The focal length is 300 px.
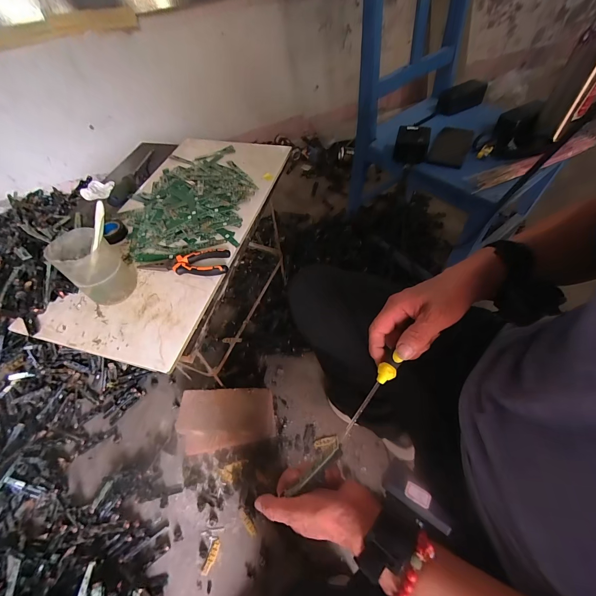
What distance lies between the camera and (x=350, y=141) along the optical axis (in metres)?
1.206

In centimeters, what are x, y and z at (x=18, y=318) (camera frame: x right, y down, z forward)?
(-43.9, 3.2, 46.9)

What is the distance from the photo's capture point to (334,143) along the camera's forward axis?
3.978ft

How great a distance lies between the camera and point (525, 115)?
0.608 meters

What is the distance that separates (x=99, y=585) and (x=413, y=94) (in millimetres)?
1716

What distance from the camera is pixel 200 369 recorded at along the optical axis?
0.688 meters

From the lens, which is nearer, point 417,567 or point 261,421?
point 417,567

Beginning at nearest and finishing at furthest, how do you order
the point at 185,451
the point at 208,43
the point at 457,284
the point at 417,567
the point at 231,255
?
the point at 417,567 < the point at 457,284 < the point at 231,255 < the point at 185,451 < the point at 208,43

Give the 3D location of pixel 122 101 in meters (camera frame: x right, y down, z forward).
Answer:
(-0.670, -0.751, 1.142)

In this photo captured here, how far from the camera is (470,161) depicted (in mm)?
635

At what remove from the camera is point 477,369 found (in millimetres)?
362

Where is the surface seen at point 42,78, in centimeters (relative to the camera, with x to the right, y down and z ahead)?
(-84.4, -72.5, 98.7)

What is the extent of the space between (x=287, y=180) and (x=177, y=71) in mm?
552

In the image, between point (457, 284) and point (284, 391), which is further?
point (284, 391)

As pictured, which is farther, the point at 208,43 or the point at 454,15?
the point at 208,43

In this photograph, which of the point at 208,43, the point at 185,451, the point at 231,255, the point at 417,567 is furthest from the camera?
the point at 208,43

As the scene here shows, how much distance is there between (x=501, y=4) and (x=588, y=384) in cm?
137.0

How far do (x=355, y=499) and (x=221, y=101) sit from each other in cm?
142.2

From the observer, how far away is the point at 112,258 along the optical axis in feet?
1.420

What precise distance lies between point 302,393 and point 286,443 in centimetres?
13.2

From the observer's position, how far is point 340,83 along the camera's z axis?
1.112 metres

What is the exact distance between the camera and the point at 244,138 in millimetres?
1244

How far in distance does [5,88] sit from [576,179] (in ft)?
6.611
